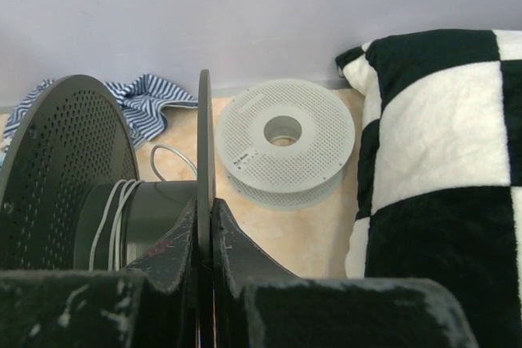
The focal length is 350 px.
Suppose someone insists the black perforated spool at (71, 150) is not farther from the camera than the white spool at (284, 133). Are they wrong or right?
Right.
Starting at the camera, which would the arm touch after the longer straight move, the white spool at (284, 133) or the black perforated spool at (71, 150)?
The white spool.
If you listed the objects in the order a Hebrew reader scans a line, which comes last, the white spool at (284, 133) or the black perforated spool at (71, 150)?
The black perforated spool.
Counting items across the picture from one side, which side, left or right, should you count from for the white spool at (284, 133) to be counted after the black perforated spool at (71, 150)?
Left.
